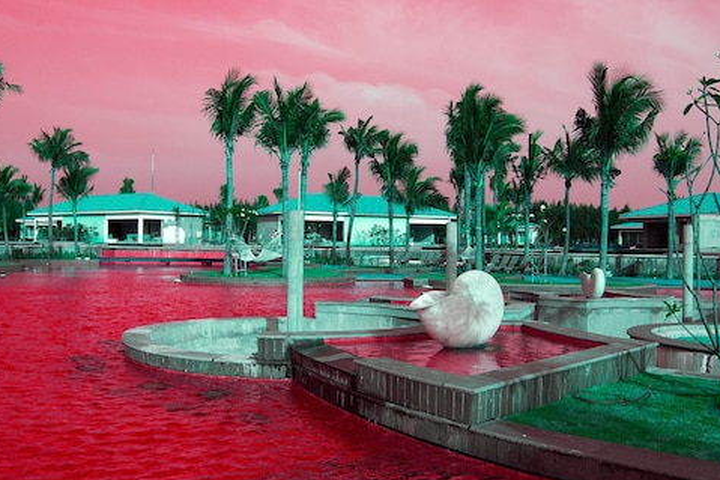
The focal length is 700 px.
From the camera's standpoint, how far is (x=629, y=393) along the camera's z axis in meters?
7.73

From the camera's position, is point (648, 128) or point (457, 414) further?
point (648, 128)

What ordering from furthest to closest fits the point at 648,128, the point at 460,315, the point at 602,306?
the point at 648,128, the point at 602,306, the point at 460,315

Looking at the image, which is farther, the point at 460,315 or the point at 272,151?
the point at 272,151

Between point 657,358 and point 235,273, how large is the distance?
892 inches

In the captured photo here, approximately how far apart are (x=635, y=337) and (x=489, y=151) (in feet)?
63.5

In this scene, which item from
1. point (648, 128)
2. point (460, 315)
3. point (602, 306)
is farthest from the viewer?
point (648, 128)

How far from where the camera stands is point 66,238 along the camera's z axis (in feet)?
194

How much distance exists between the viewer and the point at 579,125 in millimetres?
29769

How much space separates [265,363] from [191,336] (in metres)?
3.38

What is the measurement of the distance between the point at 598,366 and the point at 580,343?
187 cm

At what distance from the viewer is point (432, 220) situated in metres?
60.1

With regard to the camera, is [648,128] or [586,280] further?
[648,128]

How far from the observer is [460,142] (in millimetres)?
29283

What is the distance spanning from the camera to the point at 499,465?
5.62 metres

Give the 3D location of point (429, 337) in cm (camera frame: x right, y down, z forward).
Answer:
(102, 145, 1044)

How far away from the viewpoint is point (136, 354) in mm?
9856

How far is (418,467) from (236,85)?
25678mm

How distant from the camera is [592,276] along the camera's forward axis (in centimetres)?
1590

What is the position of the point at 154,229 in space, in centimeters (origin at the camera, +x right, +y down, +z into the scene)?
(-1820, -93, 6061)

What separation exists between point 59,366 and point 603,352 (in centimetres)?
707

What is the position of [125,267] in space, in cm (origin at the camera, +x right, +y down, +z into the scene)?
(-1381, 160, 4032)

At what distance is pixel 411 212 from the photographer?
52496mm
